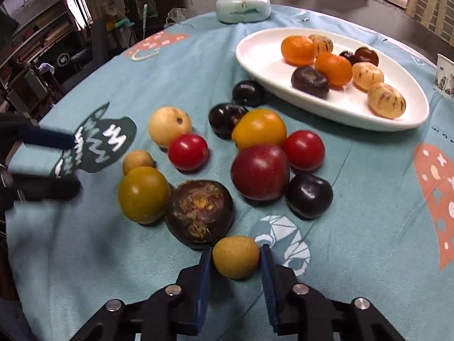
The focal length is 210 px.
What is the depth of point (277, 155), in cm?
12.0
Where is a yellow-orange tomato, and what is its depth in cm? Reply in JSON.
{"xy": [143, 194], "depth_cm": 12.3}
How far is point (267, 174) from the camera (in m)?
0.119
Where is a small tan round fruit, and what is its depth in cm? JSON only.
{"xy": [235, 256], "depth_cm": 10.8}
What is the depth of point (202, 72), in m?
0.235
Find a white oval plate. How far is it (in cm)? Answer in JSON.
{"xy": [260, 64], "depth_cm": 21.7}
